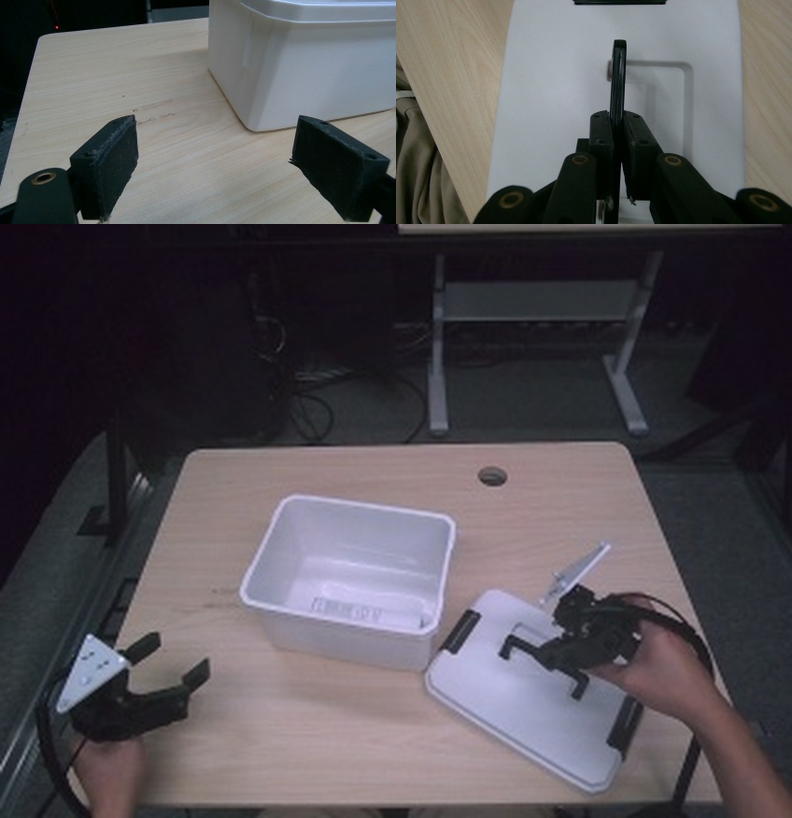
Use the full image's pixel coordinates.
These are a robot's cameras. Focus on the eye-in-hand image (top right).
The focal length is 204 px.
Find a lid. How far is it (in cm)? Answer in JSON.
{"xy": [555, 93], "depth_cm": 17.3}
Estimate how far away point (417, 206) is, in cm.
25.8
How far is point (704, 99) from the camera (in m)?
0.161
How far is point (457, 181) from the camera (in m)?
0.178
